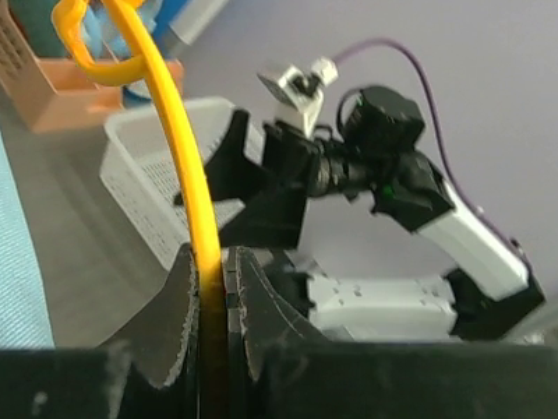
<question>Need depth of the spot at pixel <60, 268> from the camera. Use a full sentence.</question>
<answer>In camera coordinates, the spot at pixel <60, 268> has a depth of 27.1 in.</answer>
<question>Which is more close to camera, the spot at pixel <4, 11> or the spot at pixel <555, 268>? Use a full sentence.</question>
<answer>Between the spot at pixel <555, 268> and the spot at pixel <4, 11>, the nearer to the camera turns out to be the spot at pixel <4, 11>.</answer>
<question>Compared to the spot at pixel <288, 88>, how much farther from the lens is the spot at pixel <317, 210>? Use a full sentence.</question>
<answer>Along the optical axis, the spot at pixel <317, 210> is offset behind the spot at pixel <288, 88> by 22.6 in.</answer>
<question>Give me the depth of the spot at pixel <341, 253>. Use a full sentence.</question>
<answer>The spot at pixel <341, 253> lies at roughly 42.4 in from the camera.</answer>
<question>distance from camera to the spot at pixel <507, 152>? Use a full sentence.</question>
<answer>Looking through the camera, the spot at pixel <507, 152> is about 34.8 in away.</answer>
